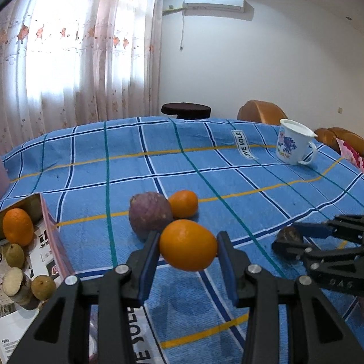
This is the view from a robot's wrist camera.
closest to lens, the white mug @ x=294, y=146 or the purple fruit @ x=150, y=215: The purple fruit.
the dark stool @ x=186, y=110 camera depth: 190.5 cm.
estimated 3D distance, the white mug @ x=294, y=146 to the purple fruit @ x=150, y=215: 37.7 cm.
distance camera to the surface at x=332, y=242: 16.8 cm.
depth of the surface at x=225, y=257: 8.9 cm.
camera-to-surface at x=111, y=241 distance: 17.4 cm.
